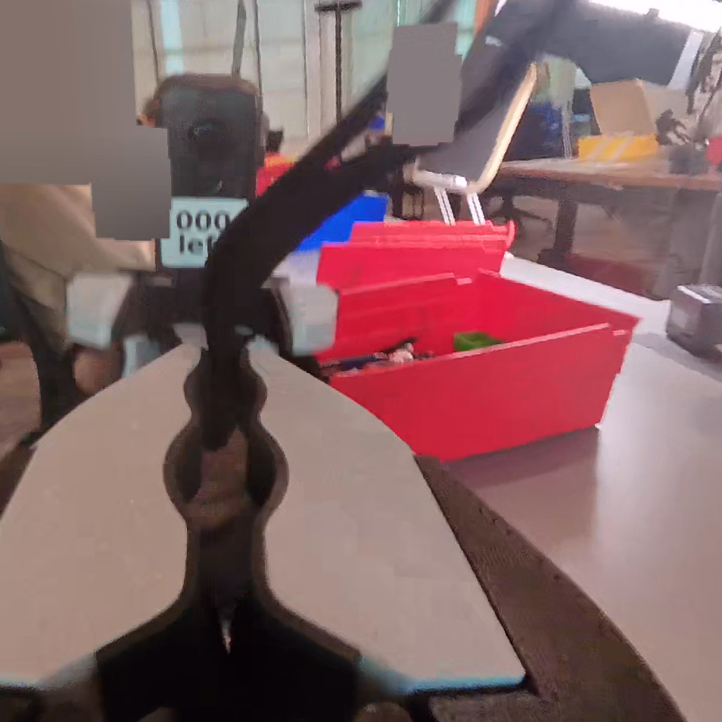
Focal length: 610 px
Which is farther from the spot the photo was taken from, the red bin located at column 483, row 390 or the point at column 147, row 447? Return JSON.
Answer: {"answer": "red bin located at column 483, row 390"}
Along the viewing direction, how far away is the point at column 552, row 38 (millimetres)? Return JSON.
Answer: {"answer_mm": 880}
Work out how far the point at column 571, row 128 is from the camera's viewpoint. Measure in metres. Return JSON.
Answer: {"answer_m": 5.319}
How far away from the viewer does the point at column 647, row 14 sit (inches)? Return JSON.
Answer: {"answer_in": 33.4}
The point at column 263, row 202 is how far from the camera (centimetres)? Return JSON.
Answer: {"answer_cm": 12.6}
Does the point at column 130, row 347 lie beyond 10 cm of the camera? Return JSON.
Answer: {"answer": true}
